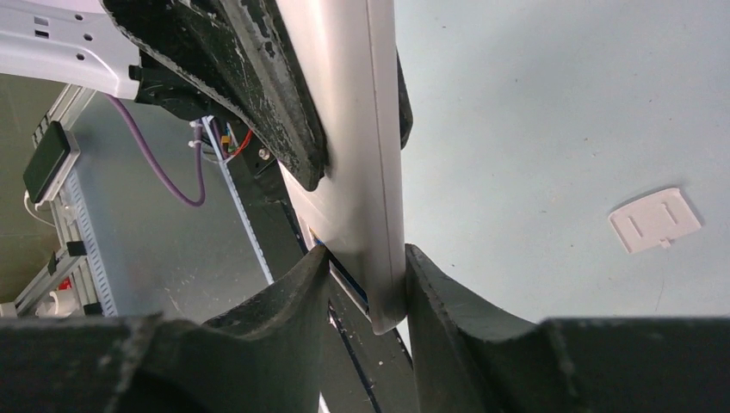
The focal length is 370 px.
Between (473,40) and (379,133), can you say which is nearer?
(379,133)

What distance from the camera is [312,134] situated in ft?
0.254

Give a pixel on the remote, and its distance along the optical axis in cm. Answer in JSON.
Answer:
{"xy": [357, 172], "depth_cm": 8.1}

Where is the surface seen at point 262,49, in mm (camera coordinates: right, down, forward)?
(-20, -30, 69)

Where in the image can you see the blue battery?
(343, 274)

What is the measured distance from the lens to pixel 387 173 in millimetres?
84

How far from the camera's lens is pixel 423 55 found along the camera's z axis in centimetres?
36.5

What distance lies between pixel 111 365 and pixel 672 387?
4.8 cm

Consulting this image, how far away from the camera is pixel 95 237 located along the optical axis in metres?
0.660

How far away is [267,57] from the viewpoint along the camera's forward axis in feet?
0.230

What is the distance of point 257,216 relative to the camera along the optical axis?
1.531 feet

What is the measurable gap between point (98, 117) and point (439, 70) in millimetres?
631

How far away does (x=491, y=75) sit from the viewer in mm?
334

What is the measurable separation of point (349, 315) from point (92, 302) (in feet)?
1.793

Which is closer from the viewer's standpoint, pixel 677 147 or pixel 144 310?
pixel 677 147

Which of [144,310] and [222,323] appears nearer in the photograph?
[222,323]

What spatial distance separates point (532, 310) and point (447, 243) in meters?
0.092

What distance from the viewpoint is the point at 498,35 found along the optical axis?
1.086 ft

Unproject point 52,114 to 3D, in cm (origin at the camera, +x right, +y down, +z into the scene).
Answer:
(-63.3, -18.7, 73.4)
